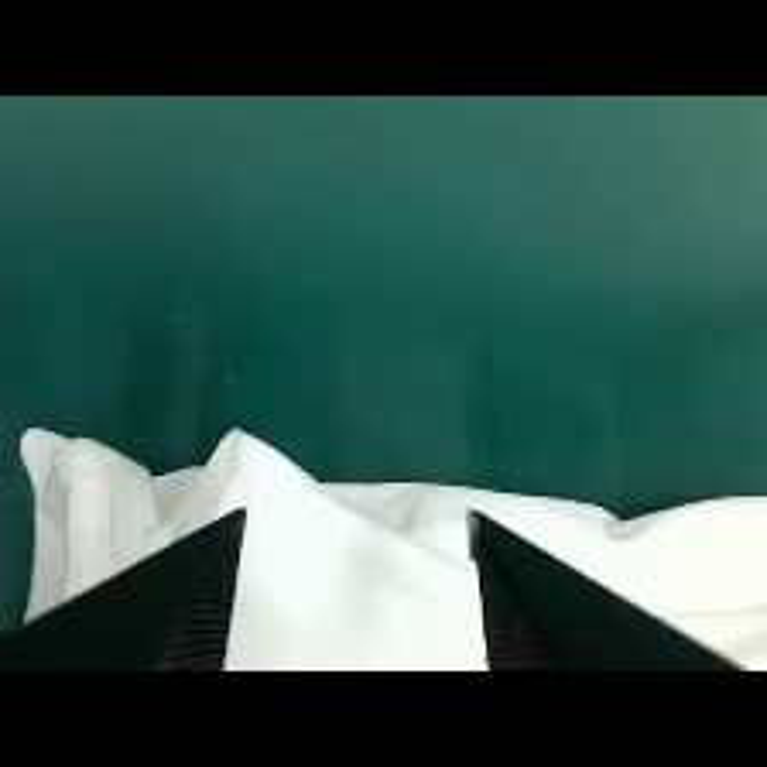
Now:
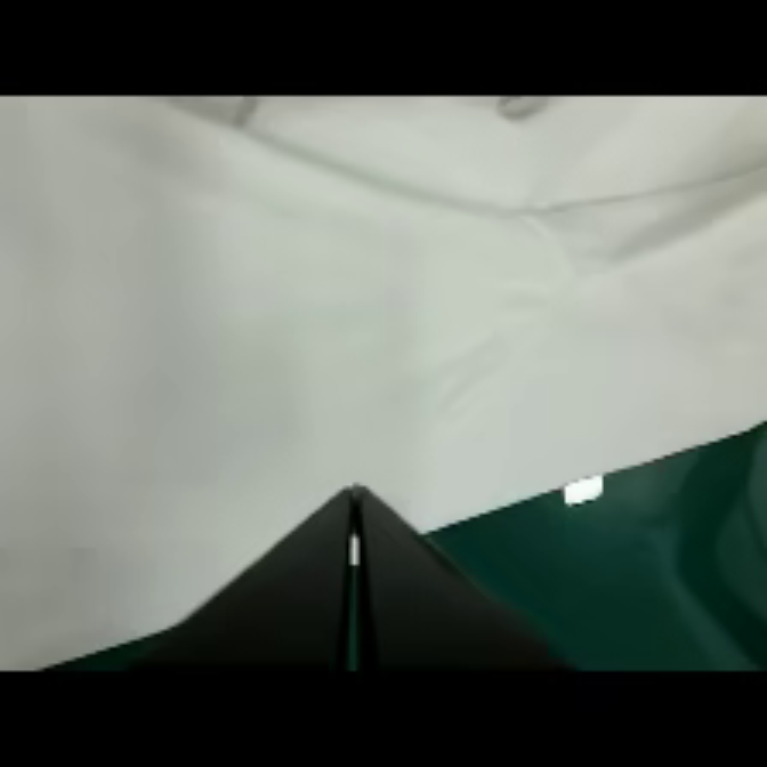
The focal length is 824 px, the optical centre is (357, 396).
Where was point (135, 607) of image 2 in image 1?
out of view
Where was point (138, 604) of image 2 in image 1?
out of view
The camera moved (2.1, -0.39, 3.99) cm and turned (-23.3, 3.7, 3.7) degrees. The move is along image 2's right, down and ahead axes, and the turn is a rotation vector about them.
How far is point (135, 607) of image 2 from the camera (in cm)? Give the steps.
Same point in image 1: out of view, so can't triangulate
Estimated depth: about 29.4 cm
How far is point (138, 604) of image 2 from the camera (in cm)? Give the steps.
Same point in image 1: out of view, so can't triangulate
Estimated depth: about 29.4 cm
